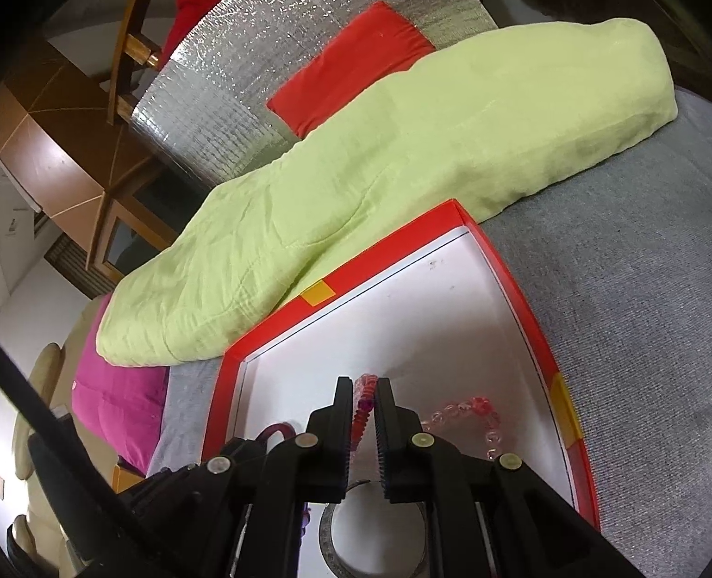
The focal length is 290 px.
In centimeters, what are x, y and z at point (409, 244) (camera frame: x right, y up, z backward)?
(3.7, 3.1, -19.1)

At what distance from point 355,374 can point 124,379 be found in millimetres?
502

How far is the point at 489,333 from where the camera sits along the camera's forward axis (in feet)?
0.436

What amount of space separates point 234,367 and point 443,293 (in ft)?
0.749

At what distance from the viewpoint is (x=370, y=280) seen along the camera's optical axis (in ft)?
0.696

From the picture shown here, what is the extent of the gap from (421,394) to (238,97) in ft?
2.763

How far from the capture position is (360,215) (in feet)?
0.704

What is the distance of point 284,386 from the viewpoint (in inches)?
8.50

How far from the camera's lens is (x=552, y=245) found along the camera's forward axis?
0.140 metres

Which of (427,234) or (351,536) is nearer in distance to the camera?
(351,536)

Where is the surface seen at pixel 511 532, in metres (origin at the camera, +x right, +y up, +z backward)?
(0.035, -0.053, -0.038)

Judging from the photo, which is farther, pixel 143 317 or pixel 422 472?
pixel 143 317

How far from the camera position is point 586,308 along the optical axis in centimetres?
10.7

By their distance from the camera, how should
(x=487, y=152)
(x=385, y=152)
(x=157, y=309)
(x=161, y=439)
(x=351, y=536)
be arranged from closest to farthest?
(x=351, y=536), (x=487, y=152), (x=385, y=152), (x=157, y=309), (x=161, y=439)

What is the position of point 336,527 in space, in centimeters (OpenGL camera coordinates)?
(-1.1, -12.6, -11.2)

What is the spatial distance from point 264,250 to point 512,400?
221 mm

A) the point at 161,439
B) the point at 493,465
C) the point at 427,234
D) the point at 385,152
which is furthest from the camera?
the point at 161,439

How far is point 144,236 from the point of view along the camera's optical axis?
2.288ft

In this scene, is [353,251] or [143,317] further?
[143,317]

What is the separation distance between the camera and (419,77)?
0.681 feet

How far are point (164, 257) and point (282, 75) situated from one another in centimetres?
54.5

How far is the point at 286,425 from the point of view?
0.184 m

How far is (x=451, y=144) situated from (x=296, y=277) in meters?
0.166
